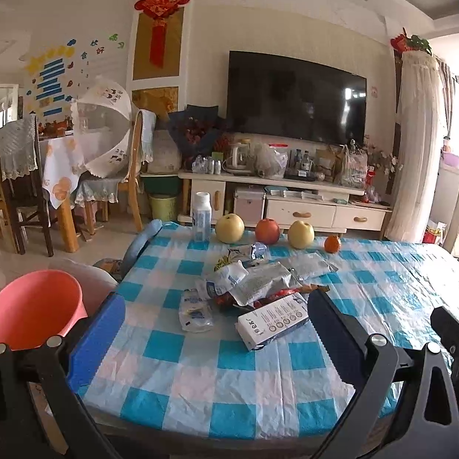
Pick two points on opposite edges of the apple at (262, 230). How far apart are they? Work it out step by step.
Physical size ≈ 7.3 cm
Edges: (254, 228), (279, 234)
Size in the image = sqrt((279 - 254)^2 + (234 - 228)^2) = 26 px
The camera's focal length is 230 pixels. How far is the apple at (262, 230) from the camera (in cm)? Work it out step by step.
Distance from the camera = focal length * physical size / size in the image = 230 * 7.3 / 26 = 64.6 cm
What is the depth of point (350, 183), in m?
1.539
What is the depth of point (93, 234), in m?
1.594
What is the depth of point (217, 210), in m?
1.648
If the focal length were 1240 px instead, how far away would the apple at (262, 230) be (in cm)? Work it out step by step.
Distance from the camera = focal length * physical size / size in the image = 1240 * 7.3 / 26 = 348.2 cm
